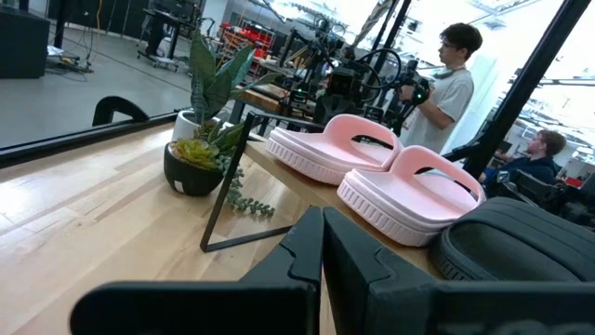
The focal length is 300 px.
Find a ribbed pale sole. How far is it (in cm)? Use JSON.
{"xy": [412, 237], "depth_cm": 22.3}
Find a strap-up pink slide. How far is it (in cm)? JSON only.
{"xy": [323, 154], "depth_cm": 27.5}
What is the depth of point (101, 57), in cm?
413.9
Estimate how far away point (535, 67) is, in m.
0.660
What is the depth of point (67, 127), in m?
2.347
